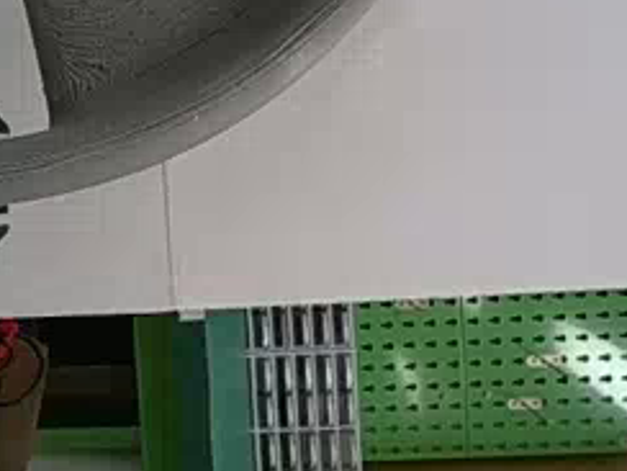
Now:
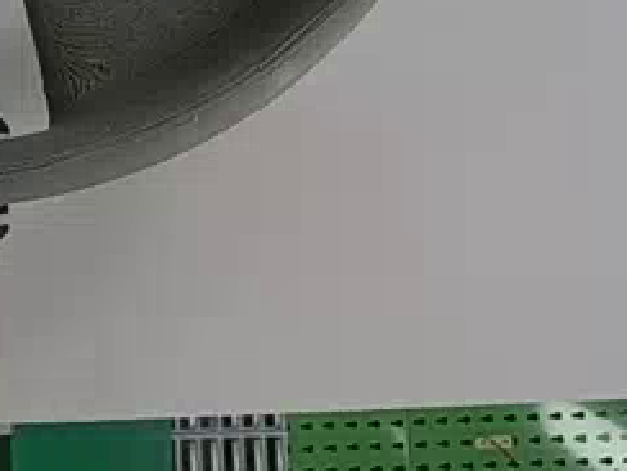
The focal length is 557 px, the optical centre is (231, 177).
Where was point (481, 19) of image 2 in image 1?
out of view
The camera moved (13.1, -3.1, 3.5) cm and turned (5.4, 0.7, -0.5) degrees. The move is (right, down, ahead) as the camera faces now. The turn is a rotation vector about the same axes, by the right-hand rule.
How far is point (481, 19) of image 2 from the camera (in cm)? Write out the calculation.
Match in image 1: out of view, so can't triangulate
Depth ≈ 39.8 cm
